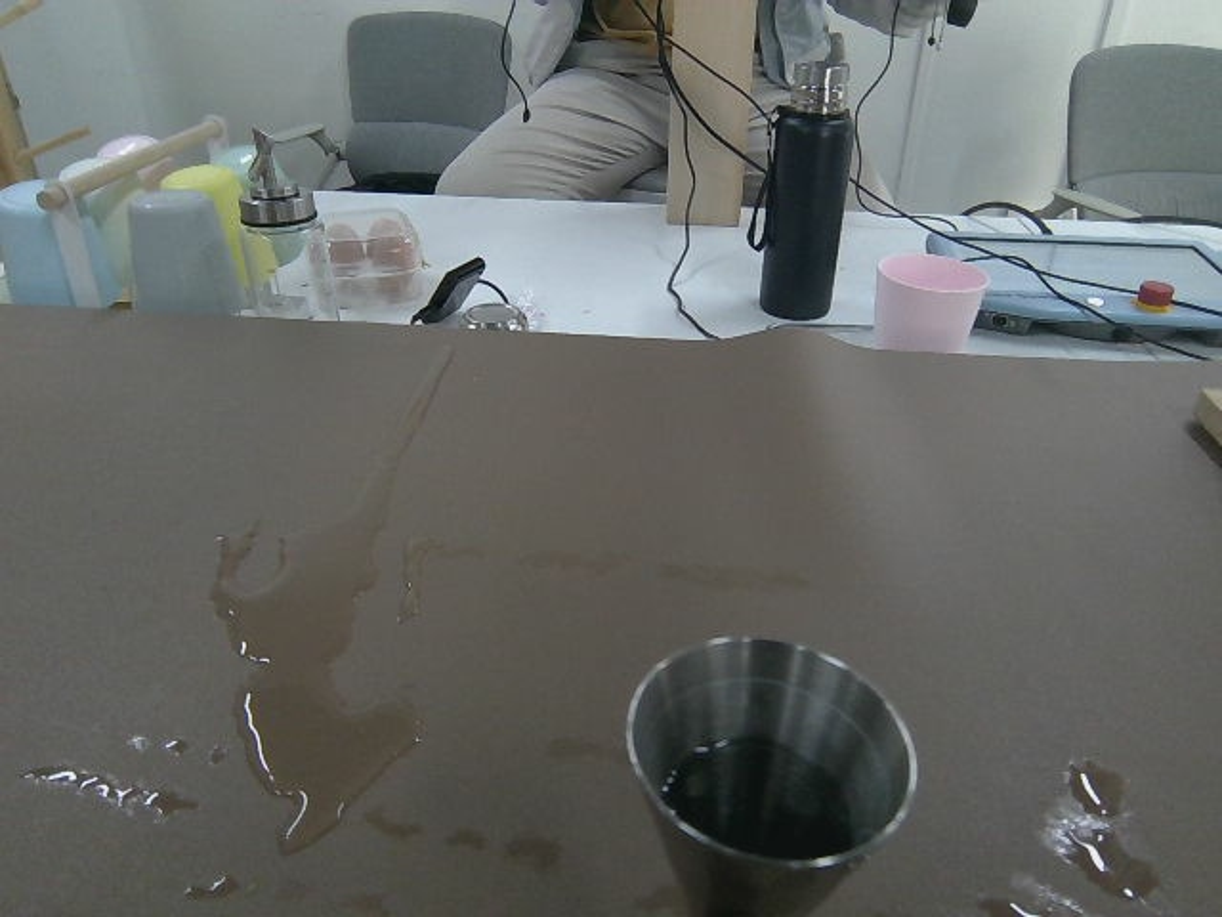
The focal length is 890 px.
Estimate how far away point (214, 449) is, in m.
0.45
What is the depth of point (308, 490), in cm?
41.7
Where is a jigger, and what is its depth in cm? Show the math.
Location: (774, 774)
Edges: (654, 819), (902, 719)
Span in pixels = sqrt((902 - 654)^2 + (819 - 719)^2) = 267 px
Real span: about 4.6 cm
Distance = focal length * real span / span in pixels = 890 * 4.6 / 267 = 15.3 cm
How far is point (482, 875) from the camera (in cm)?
25.1
